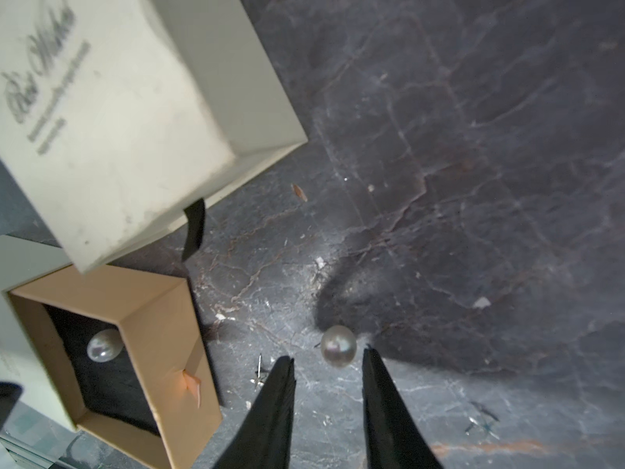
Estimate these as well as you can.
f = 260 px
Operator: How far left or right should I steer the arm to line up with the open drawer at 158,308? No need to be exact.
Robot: From here, 7 cm to the left.
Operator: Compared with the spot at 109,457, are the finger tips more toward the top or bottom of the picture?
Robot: The finger tips are nearer the top of the picture than the spot at 109,457.
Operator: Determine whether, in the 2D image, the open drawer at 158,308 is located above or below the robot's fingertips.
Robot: The open drawer at 158,308 appears above the robot's fingertips in the 2D image.
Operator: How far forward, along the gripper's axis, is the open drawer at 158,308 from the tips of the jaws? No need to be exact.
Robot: 2 cm in the pointing direction.
